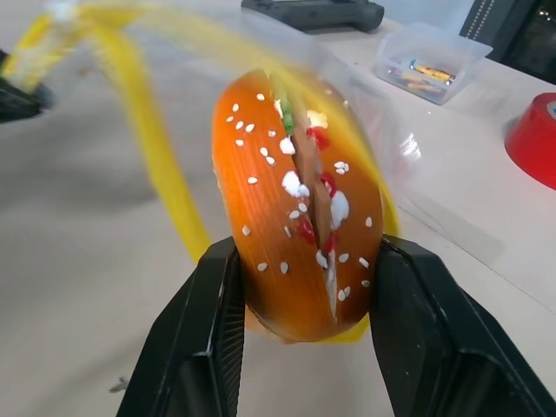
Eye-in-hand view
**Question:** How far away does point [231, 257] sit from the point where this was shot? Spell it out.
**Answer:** eight centimetres

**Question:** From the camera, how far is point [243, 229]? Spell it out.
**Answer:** seven centimetres

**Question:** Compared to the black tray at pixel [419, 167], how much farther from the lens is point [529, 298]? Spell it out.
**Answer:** no black tray in view

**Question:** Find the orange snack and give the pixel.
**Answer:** [295, 226]

